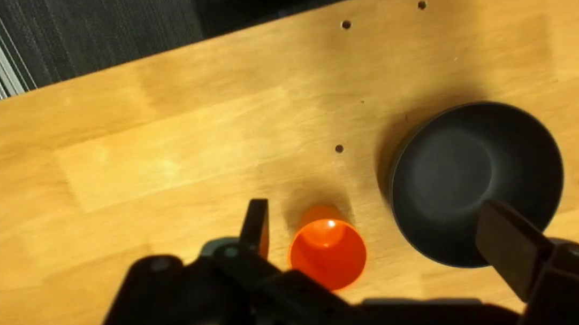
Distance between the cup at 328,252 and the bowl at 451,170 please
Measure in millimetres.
About 173 mm, straight-line.
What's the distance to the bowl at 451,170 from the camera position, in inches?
About 17.6 in from the camera.
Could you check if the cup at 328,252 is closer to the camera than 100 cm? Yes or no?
Yes
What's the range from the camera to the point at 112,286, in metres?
It's roughly 0.490 m from the lens.
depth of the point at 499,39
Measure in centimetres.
It's about 42.2 cm away.
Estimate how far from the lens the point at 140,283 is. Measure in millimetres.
About 99 mm.
